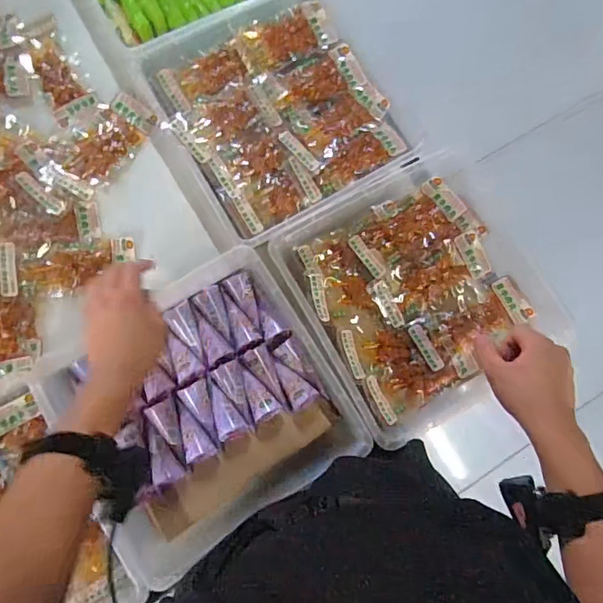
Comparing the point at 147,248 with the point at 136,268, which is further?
the point at 147,248

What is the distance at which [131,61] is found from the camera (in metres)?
0.638

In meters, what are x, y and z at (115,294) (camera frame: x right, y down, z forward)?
(-0.187, -0.007, 0.484)

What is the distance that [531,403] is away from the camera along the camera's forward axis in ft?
1.575

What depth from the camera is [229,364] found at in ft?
1.981

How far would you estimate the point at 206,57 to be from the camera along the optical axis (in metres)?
0.642

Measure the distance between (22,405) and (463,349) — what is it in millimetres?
560

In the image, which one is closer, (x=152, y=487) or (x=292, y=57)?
(x=152, y=487)

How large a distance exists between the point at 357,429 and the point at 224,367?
0.587 feet

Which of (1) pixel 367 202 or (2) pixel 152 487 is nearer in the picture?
(2) pixel 152 487

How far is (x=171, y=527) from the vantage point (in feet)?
1.869

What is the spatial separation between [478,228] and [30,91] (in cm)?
63.2

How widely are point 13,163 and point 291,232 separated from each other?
1.187 feet

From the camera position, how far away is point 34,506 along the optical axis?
1.095 ft

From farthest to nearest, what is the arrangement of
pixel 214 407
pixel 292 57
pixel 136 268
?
pixel 292 57
pixel 214 407
pixel 136 268

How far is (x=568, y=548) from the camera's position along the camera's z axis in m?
0.422

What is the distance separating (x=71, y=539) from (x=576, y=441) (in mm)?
443

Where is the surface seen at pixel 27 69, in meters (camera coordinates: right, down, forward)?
(-0.373, -0.316, 0.654)

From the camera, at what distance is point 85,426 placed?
418 millimetres

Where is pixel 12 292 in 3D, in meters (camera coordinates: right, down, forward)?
(-0.350, -0.011, 0.581)

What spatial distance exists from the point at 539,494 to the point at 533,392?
0.318 feet

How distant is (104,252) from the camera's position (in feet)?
2.017

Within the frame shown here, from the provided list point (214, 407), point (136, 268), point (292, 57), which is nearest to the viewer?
point (136, 268)
